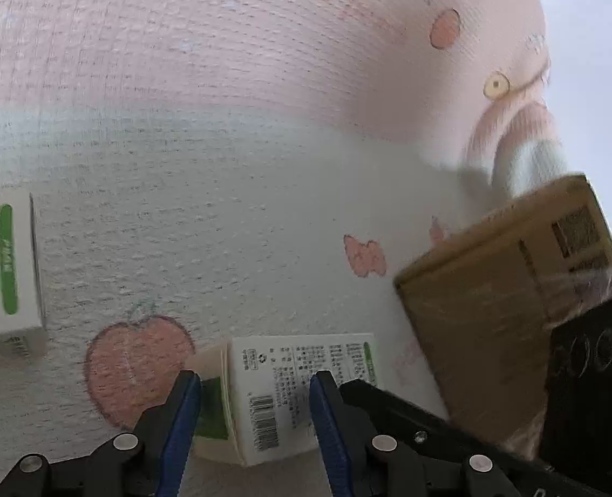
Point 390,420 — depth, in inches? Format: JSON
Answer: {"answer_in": 4.9}
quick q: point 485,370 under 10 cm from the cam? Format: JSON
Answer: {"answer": false}
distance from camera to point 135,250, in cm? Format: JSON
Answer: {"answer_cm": 15.7}
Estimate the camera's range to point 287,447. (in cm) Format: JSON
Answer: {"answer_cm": 10.2}
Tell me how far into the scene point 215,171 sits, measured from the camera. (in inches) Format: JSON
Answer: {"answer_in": 8.7}
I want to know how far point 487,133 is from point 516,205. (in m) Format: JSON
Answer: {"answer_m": 0.388}
